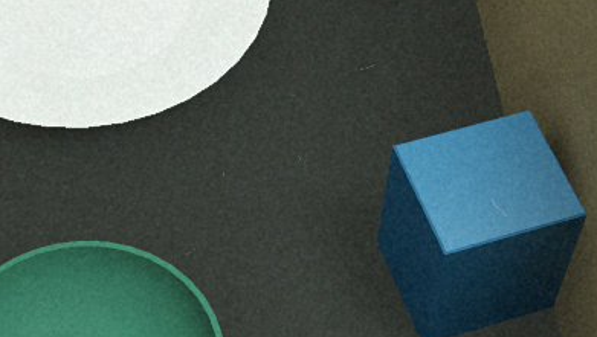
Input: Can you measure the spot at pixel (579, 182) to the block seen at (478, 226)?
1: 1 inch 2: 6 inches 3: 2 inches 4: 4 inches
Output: 3
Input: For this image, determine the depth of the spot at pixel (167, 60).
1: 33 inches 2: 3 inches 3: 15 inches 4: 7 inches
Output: 1
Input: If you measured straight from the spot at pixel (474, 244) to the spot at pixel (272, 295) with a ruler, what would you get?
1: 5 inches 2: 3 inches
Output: 1
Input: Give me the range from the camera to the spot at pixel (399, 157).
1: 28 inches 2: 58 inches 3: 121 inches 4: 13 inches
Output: 1
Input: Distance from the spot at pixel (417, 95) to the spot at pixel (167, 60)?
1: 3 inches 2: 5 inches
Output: 2
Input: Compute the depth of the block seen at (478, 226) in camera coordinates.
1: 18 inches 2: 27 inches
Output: 2
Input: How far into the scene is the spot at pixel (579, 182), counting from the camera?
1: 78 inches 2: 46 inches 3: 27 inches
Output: 3
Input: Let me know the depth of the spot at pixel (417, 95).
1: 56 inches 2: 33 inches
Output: 2
